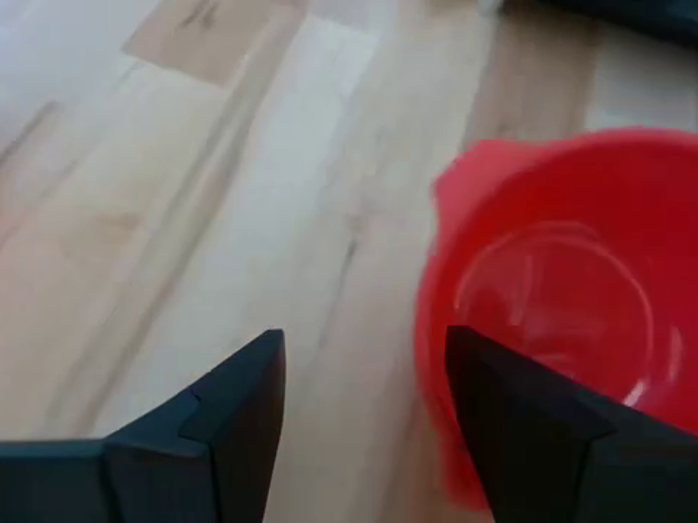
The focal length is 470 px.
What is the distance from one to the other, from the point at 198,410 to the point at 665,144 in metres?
0.114

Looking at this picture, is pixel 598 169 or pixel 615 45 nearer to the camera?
pixel 598 169

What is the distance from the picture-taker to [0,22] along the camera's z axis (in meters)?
0.184

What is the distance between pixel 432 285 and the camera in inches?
4.15

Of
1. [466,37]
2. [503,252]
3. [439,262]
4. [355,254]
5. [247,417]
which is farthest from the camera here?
[466,37]

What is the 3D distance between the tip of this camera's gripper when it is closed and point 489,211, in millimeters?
45

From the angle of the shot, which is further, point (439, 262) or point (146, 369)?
point (146, 369)

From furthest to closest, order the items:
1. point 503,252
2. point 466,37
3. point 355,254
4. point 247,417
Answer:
point 466,37, point 355,254, point 503,252, point 247,417

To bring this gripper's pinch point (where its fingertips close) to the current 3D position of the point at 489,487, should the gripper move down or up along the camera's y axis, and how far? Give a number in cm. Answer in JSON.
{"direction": "down", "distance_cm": 2.1}

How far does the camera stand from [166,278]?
0.144 m

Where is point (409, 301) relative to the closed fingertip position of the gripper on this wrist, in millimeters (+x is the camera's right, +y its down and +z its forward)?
(16, -7, 42)

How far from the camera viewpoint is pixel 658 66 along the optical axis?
222mm

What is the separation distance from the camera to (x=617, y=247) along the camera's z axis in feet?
0.427

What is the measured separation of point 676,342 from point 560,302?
0.031 m

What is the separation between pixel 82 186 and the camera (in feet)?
0.509

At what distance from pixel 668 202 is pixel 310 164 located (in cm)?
10.8

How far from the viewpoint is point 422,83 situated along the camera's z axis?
0.198m

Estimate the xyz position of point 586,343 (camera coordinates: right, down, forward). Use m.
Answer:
(0.064, 0.022, 0.130)

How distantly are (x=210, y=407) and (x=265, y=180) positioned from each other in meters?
0.112

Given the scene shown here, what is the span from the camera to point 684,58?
0.227 m

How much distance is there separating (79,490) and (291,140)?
154mm

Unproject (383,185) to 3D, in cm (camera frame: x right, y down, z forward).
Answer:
(1.2, -2.8, 17.1)

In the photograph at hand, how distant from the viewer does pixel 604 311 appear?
0.131 meters

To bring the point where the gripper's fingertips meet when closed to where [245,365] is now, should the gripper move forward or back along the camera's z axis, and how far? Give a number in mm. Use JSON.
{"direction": "back", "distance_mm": 27}

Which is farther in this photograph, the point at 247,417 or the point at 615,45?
the point at 615,45

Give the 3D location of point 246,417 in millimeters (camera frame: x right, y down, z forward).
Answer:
(-16, 24, 70)

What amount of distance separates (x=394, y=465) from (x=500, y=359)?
5.8 cm
